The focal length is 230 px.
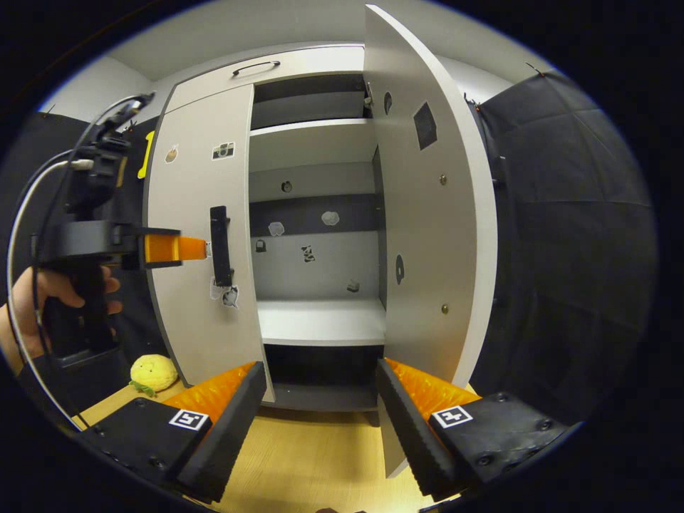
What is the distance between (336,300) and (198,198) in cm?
45.3

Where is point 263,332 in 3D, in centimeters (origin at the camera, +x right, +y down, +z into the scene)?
(-15.9, 17.8, 42.5)

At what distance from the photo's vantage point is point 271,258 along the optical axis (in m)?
0.647

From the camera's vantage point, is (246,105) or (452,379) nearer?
(452,379)

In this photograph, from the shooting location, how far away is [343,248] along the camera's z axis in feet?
2.071

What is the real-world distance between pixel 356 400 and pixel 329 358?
0.210 metres

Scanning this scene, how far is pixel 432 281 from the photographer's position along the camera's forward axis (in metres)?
0.171

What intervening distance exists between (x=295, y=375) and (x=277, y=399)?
10.5 centimetres

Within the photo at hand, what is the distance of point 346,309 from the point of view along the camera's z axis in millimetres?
552

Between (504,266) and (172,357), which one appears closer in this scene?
(172,357)

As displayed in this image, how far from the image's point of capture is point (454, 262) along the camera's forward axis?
0.133 m

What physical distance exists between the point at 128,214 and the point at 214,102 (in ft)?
2.571

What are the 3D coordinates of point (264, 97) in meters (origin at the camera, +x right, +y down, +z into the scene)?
(-0.177, -0.452, 0.413)

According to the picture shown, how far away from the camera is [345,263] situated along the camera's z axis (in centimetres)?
63.7

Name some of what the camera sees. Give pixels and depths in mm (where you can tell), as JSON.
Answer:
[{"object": "yellow plush toy", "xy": [152, 374], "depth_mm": 424}, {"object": "wooden floor", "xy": [318, 463]}, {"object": "handle", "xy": [219, 246], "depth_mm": 315}]

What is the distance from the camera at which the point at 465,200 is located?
111 mm

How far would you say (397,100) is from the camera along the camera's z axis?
0.187 metres

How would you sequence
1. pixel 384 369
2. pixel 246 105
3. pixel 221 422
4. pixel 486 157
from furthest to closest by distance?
pixel 246 105, pixel 384 369, pixel 486 157, pixel 221 422
